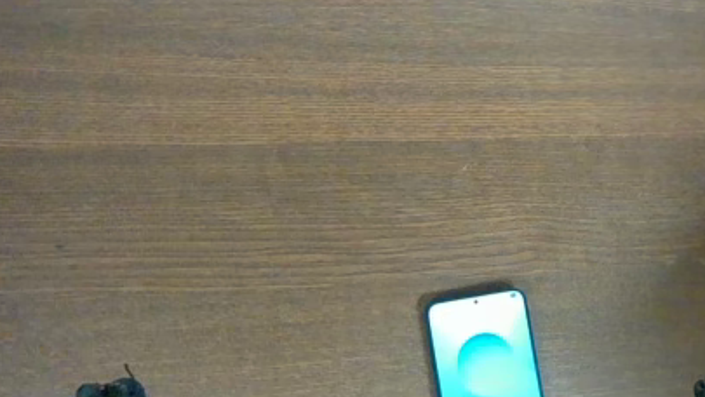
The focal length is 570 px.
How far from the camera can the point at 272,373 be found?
39.8 cm

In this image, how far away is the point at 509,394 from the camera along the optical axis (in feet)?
1.285

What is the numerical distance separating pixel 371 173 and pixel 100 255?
7.65 inches

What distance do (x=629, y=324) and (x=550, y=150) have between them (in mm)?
150

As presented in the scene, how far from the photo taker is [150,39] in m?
0.438

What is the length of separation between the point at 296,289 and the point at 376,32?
0.679 feet

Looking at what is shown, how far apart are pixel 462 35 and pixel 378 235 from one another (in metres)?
0.176

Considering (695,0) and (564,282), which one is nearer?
(564,282)

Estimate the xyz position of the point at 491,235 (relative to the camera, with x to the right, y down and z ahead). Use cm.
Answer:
(10.7, 2.9, 42.2)

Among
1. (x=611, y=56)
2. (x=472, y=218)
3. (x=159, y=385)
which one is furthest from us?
(x=611, y=56)

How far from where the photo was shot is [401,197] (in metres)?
0.425

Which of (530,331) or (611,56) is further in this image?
(611,56)

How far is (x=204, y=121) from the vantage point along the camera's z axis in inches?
16.89

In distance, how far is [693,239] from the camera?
1.406 feet

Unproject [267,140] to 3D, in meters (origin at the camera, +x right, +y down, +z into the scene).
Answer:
(-0.061, -0.042, 0.428)

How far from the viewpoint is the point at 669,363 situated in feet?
1.342

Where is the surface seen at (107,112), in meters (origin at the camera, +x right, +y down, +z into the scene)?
(-0.171, -0.060, 0.427)

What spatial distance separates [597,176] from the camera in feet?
1.427

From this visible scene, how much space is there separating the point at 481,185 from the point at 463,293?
0.084 meters

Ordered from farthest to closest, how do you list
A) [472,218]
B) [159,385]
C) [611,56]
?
[611,56] > [472,218] > [159,385]

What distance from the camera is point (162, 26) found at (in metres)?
0.440

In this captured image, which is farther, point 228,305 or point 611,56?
point 611,56

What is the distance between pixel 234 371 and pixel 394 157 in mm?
190
